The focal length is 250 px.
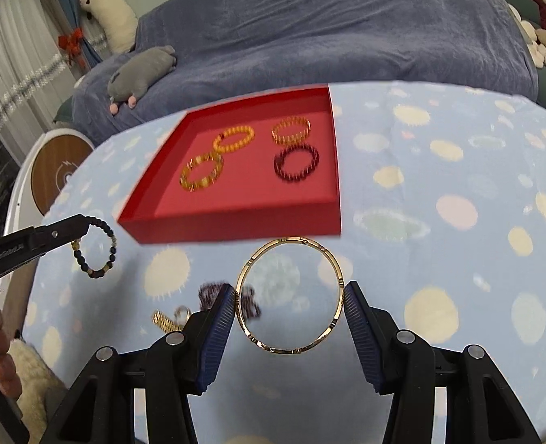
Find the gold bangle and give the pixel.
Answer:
(291, 294)

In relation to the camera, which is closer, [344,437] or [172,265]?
[344,437]

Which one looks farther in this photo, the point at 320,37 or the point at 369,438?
the point at 320,37

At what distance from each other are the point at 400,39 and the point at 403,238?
3.312 feet

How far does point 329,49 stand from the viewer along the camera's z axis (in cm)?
74.4

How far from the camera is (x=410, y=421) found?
38 millimetres

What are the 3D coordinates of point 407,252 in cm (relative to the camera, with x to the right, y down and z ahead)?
(11.4, 2.6, 19.2)

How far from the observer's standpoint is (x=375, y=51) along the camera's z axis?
0.69m

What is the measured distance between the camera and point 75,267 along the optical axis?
29.5 cm

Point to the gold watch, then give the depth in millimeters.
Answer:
(165, 320), 209 millimeters

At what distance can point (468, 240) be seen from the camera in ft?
0.59

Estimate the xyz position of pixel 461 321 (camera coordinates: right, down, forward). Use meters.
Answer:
(0.142, 0.076, 0.141)

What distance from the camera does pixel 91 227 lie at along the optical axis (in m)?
0.34

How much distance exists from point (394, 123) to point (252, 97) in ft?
0.71

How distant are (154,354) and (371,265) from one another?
0.578 feet

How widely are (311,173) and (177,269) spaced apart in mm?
179

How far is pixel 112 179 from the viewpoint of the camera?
16.85 inches

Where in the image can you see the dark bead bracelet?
[95,248]

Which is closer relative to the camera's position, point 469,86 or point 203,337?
point 203,337

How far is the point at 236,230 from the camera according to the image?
230 mm
